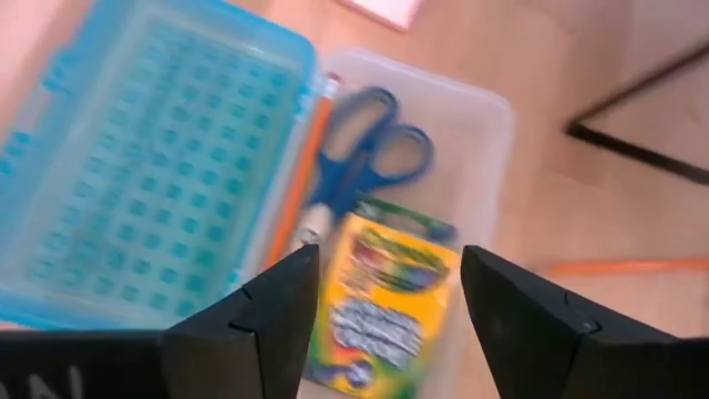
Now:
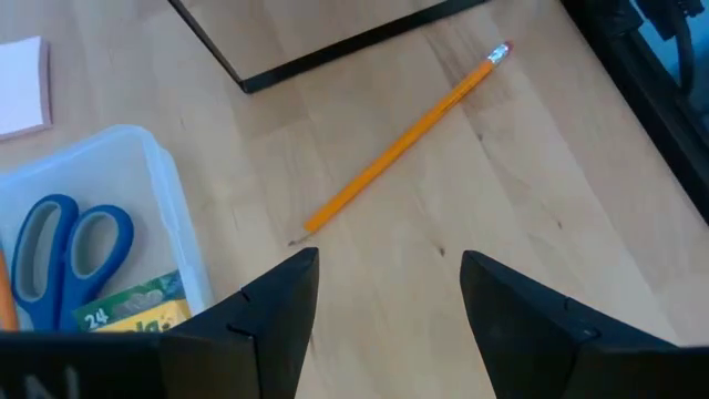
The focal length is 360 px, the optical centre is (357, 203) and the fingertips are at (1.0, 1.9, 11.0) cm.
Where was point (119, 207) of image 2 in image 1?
[431, 142]
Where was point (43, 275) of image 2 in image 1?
[341, 143]
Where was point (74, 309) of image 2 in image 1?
[356, 189]
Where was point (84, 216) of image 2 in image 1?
[405, 129]
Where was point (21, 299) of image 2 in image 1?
[321, 151]
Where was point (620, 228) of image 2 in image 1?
out of view
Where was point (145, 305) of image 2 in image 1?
[411, 230]
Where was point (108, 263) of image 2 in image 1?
[397, 175]
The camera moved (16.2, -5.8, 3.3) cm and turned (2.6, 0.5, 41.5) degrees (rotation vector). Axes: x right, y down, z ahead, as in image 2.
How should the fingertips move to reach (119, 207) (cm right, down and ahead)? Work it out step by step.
Same point in image 1: (431, 142)
Lens distortion: small
Without the rotation = (431, 142) rotated by (-2.6, -0.5, -41.5) degrees = (375, 125)
Shift in x = 375 − 119 = 256 px
Pixels from centre = 375 − 357 = 18 px
Depth = (focal length × move right − pixels from centre × move ahead) / shift = (360 × 16.2 − 18 × 3.3) / 256 = (5832 − 59.4) / 256 = 5772.6 / 256 = 22.5 cm
Right of the camera ≈ -15.1 cm
Down from the camera ≈ 0.3 cm
Offset = (right, down, depth) − fingertips = (-15.1, 0.3, 22.5) − (1.0, 1.9, 11.0) = (-16.1, -1.6, 11.5) cm
Between the fingers? no
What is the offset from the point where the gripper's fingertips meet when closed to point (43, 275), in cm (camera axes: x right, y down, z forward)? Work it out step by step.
Same point in image 1: (341, 143)
Lens distortion: small
Without the rotation = (341, 143) rotated by (-2.6, -0.5, -41.5) degrees = (308, 185)
Shift in x = 308 − 43 = 265 px
Pixels from centre = 308 − 357 = -49 px
Depth = (focal length × move right − pixels from centre × move ahead) / shift = (360 × 16.2 − (-49) × 3.3) / 265 = (5832 − (-161.7)) / 265 = 5993.7 / 265 = 22.6 cm
Right of the camera ≈ -20.0 cm
Down from the camera ≈ 4.6 cm
Offset = (right, down, depth) − fingertips = (-20.0, 4.6, 22.6) − (1.0, 1.9, 11.0) = (-21.0, 2.7, 11.6) cm
Between the fingers? no
